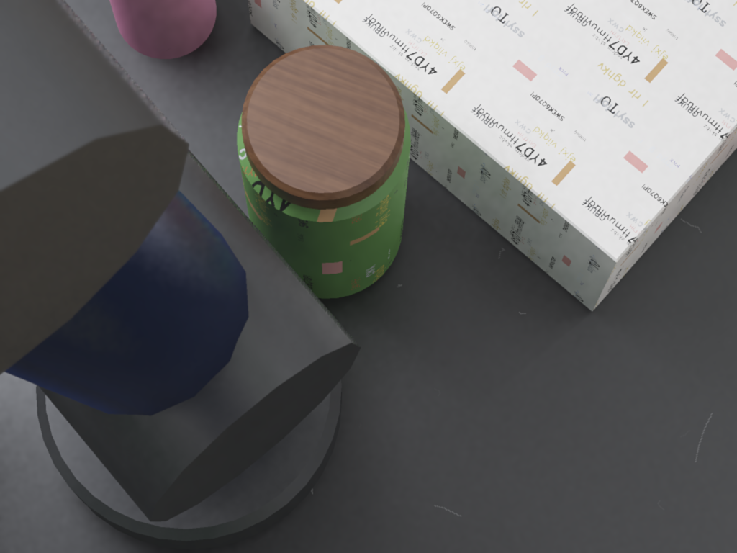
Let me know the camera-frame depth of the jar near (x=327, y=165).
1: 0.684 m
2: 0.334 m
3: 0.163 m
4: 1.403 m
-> 1
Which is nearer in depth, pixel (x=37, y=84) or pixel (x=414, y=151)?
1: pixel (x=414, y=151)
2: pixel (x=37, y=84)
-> 2
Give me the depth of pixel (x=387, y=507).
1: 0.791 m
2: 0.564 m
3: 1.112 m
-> 1
